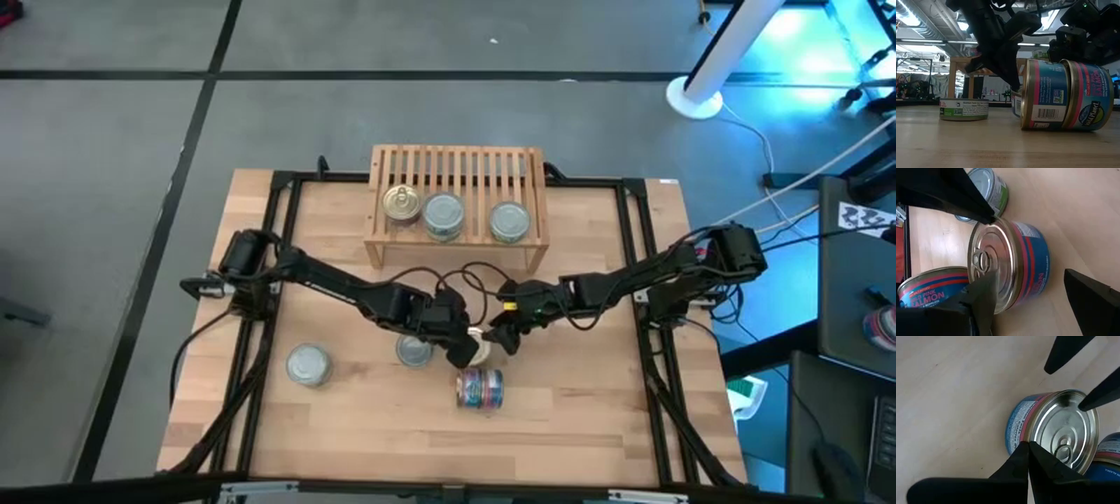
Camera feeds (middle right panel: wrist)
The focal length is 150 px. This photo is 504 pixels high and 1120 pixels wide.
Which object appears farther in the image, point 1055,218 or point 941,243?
point 941,243

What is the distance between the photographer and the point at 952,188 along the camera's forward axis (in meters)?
0.113

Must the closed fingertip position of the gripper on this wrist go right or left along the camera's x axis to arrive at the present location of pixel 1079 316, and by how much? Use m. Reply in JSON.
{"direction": "right", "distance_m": 0.025}

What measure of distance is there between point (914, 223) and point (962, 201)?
39.1 centimetres

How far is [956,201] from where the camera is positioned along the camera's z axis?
115mm

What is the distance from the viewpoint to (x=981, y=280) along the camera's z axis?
0.289ft

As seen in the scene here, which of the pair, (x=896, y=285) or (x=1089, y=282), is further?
(x=896, y=285)

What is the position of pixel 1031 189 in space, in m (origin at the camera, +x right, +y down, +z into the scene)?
(0.031, -0.081, 0.197)

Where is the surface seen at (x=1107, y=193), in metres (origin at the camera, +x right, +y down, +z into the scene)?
(0.094, -0.056, 0.139)

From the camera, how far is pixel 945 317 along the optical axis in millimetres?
45

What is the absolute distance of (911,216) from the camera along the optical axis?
0.462m

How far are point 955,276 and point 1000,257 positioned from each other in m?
0.065

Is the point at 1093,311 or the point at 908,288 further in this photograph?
the point at 908,288

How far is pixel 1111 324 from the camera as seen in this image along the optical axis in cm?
6.0

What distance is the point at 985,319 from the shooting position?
0.266ft

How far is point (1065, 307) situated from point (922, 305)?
13.4 cm

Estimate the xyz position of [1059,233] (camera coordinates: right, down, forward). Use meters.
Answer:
(0.055, -0.020, 0.160)

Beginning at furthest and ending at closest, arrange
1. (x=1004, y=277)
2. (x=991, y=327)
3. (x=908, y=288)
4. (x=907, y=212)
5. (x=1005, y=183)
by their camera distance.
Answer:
1. (x=907, y=212)
2. (x=1005, y=183)
3. (x=991, y=327)
4. (x=908, y=288)
5. (x=1004, y=277)

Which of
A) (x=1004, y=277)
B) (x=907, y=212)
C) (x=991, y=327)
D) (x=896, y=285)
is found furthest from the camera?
(x=896, y=285)

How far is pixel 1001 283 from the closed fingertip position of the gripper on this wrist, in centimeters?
2.8

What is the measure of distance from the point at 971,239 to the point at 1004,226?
0.050 meters

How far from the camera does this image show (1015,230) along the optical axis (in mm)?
126

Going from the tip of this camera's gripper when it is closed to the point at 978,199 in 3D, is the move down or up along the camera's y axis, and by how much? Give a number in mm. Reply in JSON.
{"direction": "up", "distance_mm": 61}

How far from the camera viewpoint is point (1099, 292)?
0.225 ft

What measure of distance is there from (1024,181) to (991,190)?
0.050 meters

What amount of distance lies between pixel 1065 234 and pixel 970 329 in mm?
130

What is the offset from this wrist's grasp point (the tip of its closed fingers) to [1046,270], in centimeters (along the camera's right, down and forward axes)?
(1.8, -0.2, 3.0)
